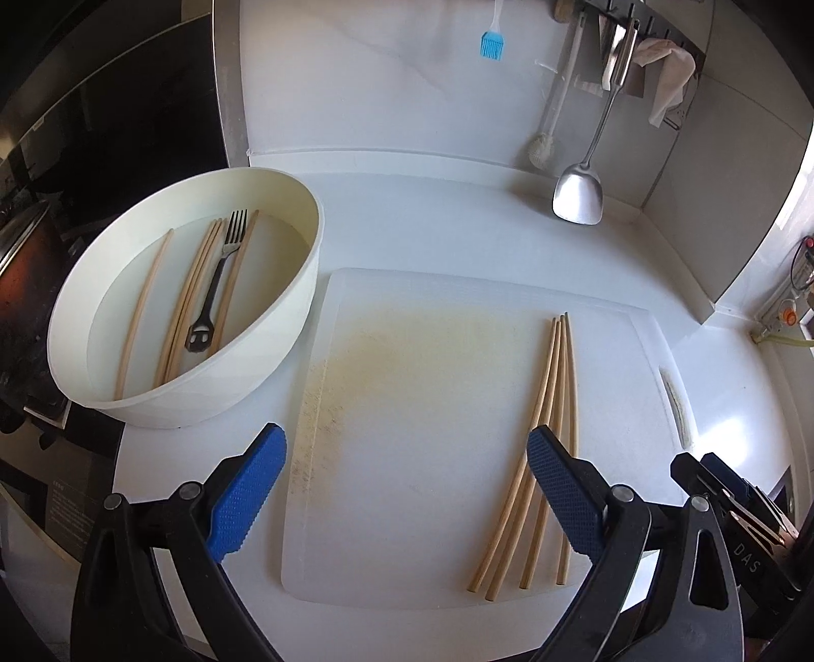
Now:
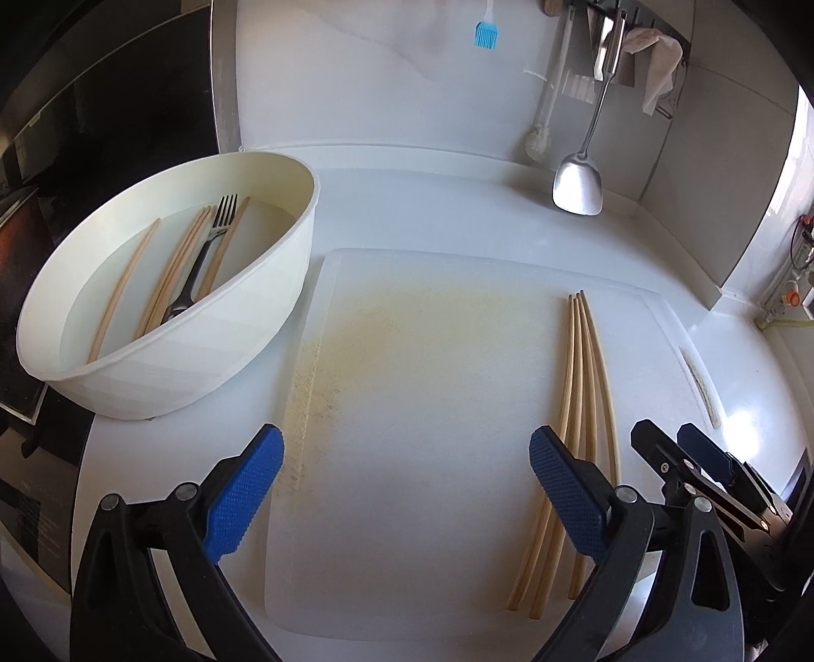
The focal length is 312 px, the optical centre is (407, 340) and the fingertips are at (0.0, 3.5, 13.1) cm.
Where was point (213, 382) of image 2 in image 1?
[235, 399]
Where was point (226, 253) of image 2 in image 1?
[239, 271]
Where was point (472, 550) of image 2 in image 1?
[444, 541]
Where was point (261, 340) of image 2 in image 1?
[276, 362]
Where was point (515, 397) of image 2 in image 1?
[493, 416]
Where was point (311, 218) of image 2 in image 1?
[319, 253]
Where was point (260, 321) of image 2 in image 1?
[276, 349]
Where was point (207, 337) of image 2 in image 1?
[234, 370]
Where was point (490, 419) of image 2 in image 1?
[470, 436]
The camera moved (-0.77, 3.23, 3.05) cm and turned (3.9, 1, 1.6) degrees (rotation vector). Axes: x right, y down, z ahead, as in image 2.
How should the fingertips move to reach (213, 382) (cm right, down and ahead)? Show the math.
Same point in image 1: (235, 399)
Lens distortion: too large to triangulate
Estimated depth: about 15.5 cm
Right of the camera: about -11.2 cm
Down from the camera: about 2.4 cm
Offset = (right, down, depth) - fingertips = (-11.2, 2.4, 15.5) - (0.0, 3.5, 13.1) = (-11.2, -1.1, 2.4) cm
Between the fingers? no
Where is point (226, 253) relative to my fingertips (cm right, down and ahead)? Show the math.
Same point in image 1: (239, 271)
Lens distortion: too large to triangulate
Estimated depth: about 22.2 cm
Right of the camera: about -15.1 cm
Down from the camera: about -7.3 cm
Offset = (right, down, depth) - fingertips = (-15.1, -7.3, 22.2) - (0.0, 3.5, 13.1) = (-15.1, -10.8, 9.1) cm
Between the fingers? no
